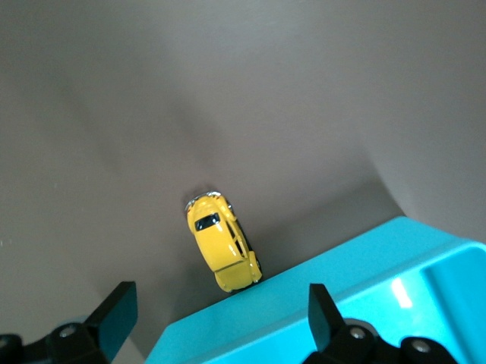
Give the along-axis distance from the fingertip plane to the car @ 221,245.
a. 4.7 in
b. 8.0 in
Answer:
a.
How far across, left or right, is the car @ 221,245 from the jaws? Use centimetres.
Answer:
Left: 1.1 cm
